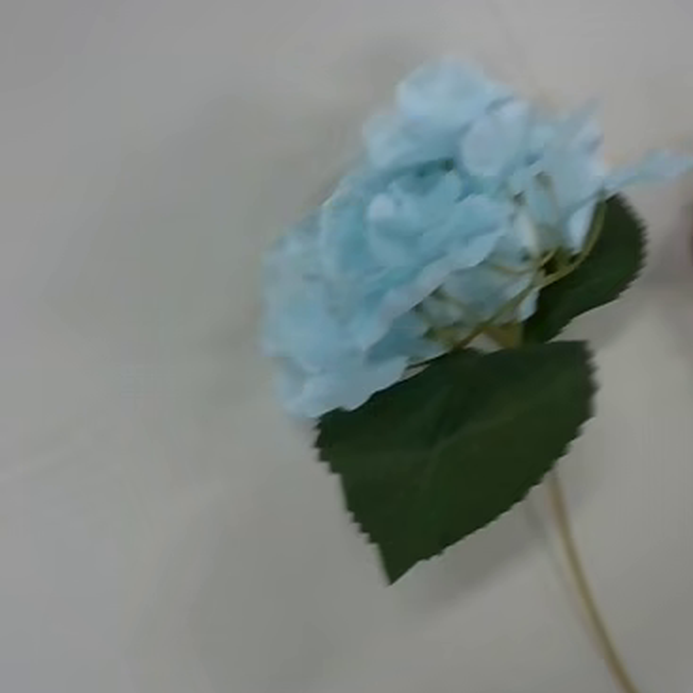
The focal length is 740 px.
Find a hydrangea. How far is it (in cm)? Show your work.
Pixel: (454, 204)
Edges: (362, 153), (519, 320)
Span in the image = √((519 − 362)² + (320 − 153)²) = 229 px
True span ≈ 7.6 cm
Depth = focal length × true span / span in the image = 740 × 7.6 / 229 = 24.6 cm
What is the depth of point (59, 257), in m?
0.269
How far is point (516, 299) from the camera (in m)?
0.250
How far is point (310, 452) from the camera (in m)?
0.290
